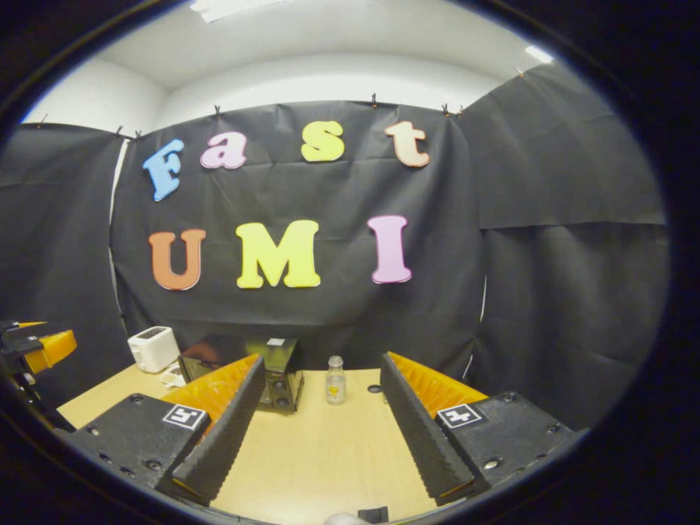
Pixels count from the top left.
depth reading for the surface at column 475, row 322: 38.1 in
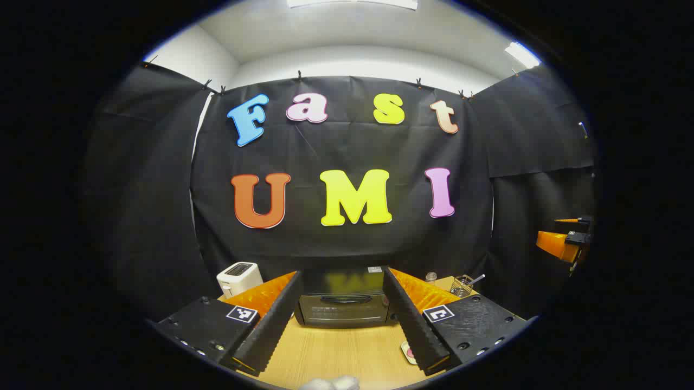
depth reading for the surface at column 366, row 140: 30.7 in
